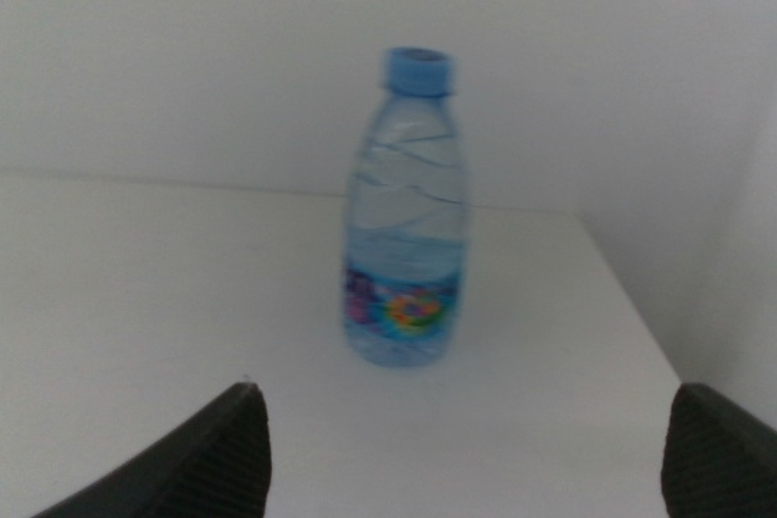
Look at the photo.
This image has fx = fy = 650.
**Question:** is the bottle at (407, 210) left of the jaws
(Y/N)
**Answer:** Y.

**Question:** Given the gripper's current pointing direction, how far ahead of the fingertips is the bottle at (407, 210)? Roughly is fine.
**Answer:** Approximately 20cm.

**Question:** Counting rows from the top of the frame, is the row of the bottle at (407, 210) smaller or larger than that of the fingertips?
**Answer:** Smaller.

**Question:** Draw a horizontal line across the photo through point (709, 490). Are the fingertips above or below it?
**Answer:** Above.

